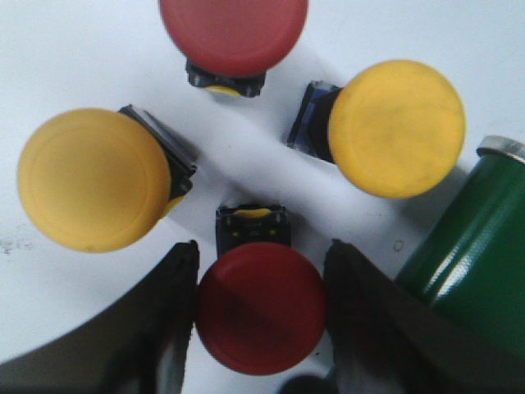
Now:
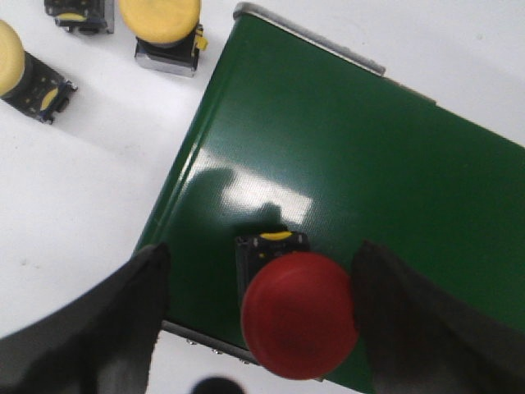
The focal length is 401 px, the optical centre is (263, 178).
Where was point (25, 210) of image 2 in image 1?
hidden
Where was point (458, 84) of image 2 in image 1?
out of view
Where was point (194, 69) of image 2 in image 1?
hidden
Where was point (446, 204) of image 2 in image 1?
out of view
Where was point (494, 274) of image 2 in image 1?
out of view
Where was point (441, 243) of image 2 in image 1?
out of view
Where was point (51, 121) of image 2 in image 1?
hidden
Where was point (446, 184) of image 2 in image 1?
out of view
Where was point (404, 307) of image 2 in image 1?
on the gripper
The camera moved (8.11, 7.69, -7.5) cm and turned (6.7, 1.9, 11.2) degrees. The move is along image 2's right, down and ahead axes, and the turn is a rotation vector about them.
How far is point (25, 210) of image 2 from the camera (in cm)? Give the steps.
In image 1: hidden, so can't triangulate
Estimated depth ≈ 25.0 cm
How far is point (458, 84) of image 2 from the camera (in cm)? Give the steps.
In image 1: out of view, so can't triangulate
Estimated depth ≈ 28.9 cm
